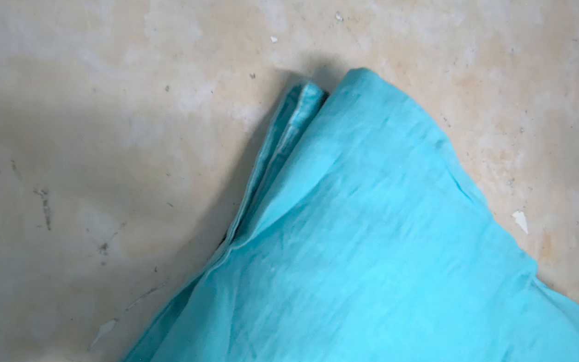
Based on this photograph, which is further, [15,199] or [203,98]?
[203,98]

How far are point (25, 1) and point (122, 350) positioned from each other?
0.144 m

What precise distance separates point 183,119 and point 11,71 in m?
0.070

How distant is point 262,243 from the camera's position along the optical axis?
0.143 meters

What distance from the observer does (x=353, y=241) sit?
0.510ft

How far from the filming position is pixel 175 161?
14.2cm

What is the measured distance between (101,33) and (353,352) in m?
0.182

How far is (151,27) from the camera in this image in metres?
0.145

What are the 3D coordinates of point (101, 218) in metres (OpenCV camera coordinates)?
(-0.082, 0.016, 0.125)

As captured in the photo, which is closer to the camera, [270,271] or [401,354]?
[270,271]

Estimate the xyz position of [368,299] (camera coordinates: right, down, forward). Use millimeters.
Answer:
(39, 56, 156)

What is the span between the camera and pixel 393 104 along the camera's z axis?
7.02 inches

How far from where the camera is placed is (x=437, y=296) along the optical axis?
0.595ft

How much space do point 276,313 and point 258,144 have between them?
0.078 m

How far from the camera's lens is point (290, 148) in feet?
0.522

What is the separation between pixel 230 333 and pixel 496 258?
180 millimetres

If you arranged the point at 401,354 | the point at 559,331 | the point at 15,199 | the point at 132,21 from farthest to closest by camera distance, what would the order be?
the point at 559,331 > the point at 401,354 > the point at 132,21 > the point at 15,199

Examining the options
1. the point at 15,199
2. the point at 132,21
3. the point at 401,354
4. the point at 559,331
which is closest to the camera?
the point at 15,199

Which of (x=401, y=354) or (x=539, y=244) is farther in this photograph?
(x=539, y=244)

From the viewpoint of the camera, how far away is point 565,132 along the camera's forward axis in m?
0.284

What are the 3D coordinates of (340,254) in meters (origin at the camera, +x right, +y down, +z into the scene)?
(0.024, 0.034, 0.152)

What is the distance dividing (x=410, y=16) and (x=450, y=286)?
0.524 ft

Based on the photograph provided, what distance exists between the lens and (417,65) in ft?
0.711
